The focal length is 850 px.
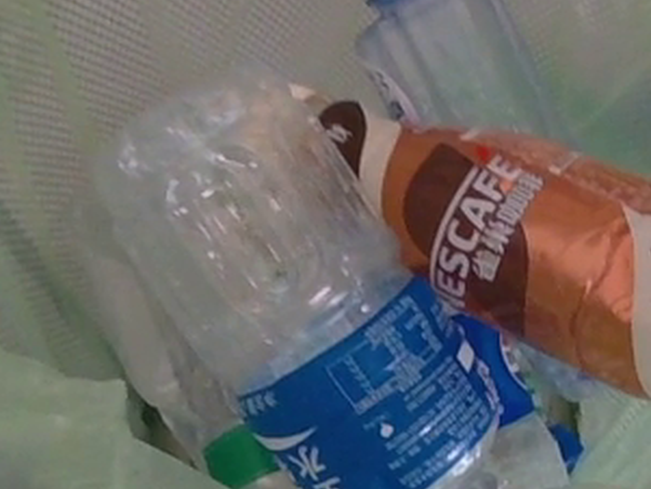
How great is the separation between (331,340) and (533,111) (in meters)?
0.128

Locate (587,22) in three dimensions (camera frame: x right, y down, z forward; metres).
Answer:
(0.093, -0.079, 0.296)

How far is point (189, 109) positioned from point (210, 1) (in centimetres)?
11.6

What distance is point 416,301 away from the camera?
23.0cm

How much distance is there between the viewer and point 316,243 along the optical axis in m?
0.224

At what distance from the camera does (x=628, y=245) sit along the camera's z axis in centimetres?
21.8

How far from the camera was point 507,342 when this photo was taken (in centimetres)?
30.2

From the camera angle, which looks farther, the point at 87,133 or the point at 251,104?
the point at 87,133

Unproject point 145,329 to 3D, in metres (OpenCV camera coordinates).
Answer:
(-0.056, 0.028, 0.284)

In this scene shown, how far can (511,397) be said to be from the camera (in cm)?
29.0

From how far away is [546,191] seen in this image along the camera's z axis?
0.228m

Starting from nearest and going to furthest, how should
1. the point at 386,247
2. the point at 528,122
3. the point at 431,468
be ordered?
the point at 431,468 → the point at 386,247 → the point at 528,122

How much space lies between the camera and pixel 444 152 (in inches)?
9.76

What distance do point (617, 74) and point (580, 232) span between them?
0.323ft

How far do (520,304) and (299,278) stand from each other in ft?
0.203

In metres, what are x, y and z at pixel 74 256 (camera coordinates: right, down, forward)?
(-0.090, 0.005, 0.329)

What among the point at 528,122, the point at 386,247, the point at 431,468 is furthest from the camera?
the point at 528,122

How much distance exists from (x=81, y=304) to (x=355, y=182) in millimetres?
147

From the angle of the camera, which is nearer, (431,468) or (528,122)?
(431,468)

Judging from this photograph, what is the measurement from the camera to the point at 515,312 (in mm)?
234

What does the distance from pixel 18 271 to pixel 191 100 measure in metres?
0.105

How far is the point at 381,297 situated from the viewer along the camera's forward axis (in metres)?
0.226

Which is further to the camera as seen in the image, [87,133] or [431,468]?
[87,133]
